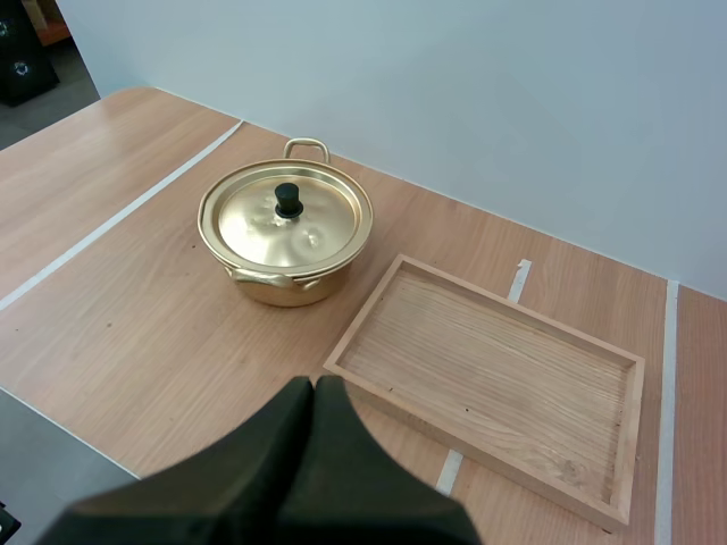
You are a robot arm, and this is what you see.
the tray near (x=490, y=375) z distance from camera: 41 cm
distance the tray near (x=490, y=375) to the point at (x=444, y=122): 29 cm
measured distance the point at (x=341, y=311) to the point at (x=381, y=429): 13 cm
